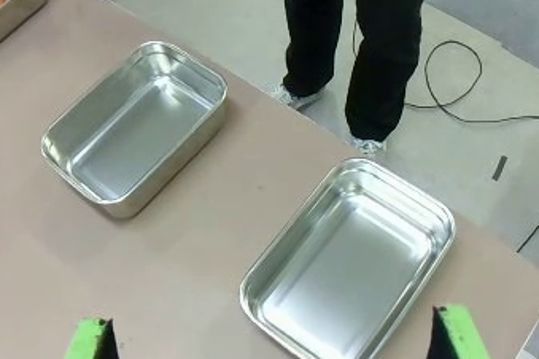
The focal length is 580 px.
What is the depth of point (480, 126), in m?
1.65
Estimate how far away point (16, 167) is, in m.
0.63
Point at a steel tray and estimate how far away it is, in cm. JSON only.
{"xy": [344, 272], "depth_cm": 54.1}
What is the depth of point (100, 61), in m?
0.69
